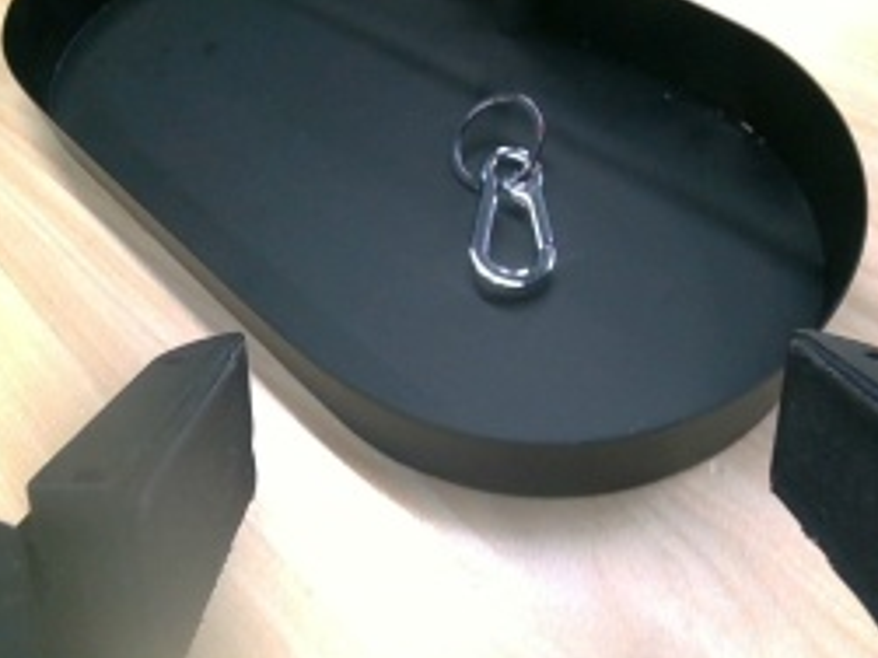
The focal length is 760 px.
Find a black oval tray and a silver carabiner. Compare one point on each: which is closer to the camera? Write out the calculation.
Black oval tray: pixel (260, 54), depth ≈ 27.9 cm
Silver carabiner: pixel (505, 281), depth ≈ 20.3 cm
Depths: 20.3 < 27.9
Answer: silver carabiner
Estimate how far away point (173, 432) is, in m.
0.07
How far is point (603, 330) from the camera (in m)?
0.20
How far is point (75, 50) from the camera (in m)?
0.29
